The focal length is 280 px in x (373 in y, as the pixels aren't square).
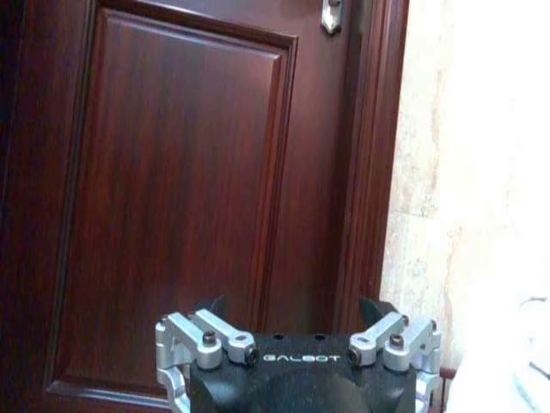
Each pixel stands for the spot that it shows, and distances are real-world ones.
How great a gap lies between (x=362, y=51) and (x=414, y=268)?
322 mm

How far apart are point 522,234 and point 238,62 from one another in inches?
24.65

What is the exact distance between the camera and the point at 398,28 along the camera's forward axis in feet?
1.65

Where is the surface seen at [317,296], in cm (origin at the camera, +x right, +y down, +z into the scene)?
(8.3, 13.9, 59.9)

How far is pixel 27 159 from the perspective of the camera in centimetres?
55.4

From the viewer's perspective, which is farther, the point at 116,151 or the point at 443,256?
the point at 116,151

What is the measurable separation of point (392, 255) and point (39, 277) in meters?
0.69

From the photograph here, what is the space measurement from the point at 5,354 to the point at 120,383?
224 millimetres

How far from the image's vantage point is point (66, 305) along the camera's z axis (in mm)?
564

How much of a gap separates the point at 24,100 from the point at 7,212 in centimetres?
17.0

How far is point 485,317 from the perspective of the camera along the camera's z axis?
0.52 m

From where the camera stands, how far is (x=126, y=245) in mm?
575

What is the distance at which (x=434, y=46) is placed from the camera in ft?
1.75

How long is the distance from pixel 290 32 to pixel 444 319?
0.54 meters

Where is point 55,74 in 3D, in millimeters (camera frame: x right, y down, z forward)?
(-452, -205, 559)

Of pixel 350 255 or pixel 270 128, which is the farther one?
pixel 270 128

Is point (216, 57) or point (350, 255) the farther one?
point (216, 57)

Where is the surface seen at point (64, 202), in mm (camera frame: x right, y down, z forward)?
(-436, -11, 561)

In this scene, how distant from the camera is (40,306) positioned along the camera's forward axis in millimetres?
558

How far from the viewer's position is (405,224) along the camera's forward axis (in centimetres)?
51.8

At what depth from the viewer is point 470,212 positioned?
528 mm
